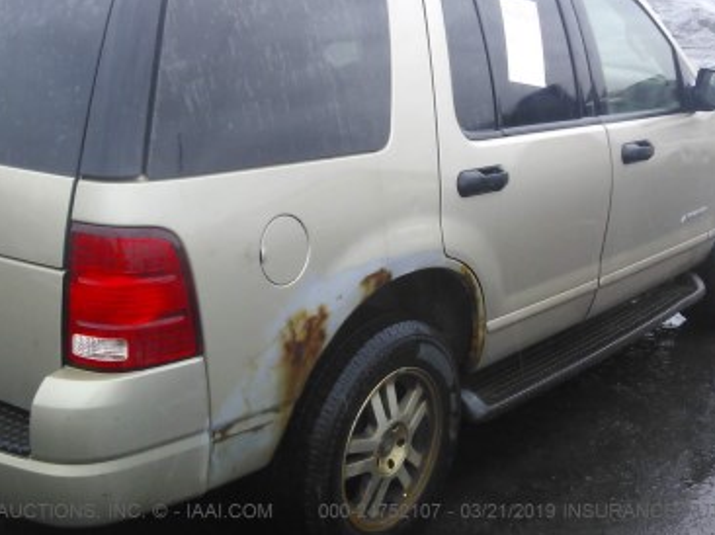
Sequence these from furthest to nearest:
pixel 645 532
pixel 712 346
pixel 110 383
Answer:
pixel 712 346, pixel 645 532, pixel 110 383

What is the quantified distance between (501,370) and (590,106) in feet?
3.62

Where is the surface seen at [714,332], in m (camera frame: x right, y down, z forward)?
(1.94, 0.36, 5.33)

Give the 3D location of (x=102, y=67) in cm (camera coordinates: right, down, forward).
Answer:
(-62, -48, 228)

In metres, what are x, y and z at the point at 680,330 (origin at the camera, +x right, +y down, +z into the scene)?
(1.77, 0.35, 5.35)

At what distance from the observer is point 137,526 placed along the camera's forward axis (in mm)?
3264

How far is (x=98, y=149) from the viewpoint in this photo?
2.23m

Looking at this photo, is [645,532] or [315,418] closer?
[315,418]

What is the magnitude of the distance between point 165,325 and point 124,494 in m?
0.44

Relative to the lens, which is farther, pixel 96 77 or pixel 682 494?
pixel 682 494

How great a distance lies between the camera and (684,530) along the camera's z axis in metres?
3.45

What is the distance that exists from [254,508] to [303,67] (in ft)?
4.46

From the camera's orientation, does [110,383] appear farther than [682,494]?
No

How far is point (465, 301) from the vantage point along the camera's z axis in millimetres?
3281

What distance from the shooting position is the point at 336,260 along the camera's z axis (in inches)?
105

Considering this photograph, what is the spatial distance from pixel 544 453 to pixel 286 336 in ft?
5.78

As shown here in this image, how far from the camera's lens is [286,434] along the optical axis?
2736 millimetres

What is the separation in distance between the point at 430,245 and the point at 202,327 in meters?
0.90

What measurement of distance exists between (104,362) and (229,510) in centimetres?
113

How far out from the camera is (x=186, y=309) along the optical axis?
231cm

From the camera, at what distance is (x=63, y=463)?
7.42ft

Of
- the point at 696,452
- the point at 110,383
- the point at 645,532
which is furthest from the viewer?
the point at 696,452

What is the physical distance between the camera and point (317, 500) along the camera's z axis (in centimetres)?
277
